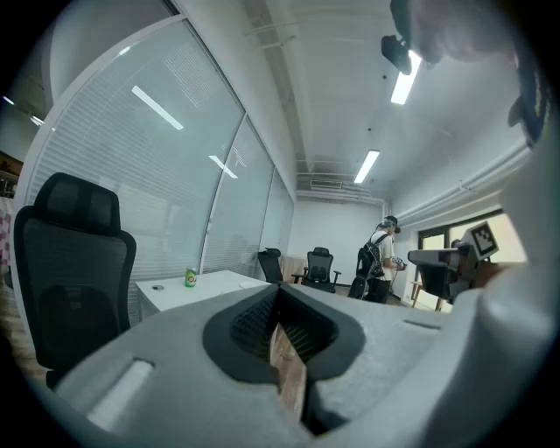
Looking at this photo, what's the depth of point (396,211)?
Approximately 10.0 feet.

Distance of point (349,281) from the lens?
Approximately 11.3 feet.

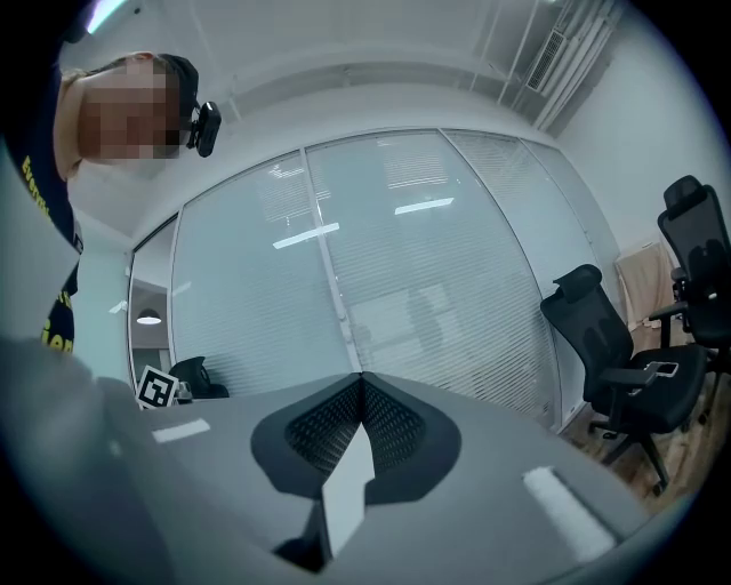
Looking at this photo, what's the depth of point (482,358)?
Approximately 2.2 feet.

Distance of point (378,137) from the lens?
Approximately 3.3 feet.

